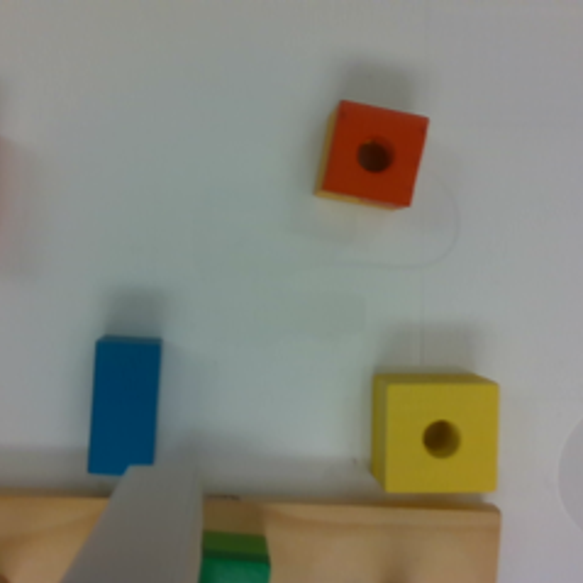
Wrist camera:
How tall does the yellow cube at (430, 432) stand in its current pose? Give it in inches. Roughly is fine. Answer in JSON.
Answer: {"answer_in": 1}
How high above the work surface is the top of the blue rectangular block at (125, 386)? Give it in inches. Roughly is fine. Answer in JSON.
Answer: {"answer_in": 1}
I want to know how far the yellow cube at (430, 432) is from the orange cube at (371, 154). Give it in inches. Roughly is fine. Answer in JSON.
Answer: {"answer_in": 5}
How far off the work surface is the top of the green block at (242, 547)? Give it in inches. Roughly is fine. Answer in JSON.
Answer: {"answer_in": 2}
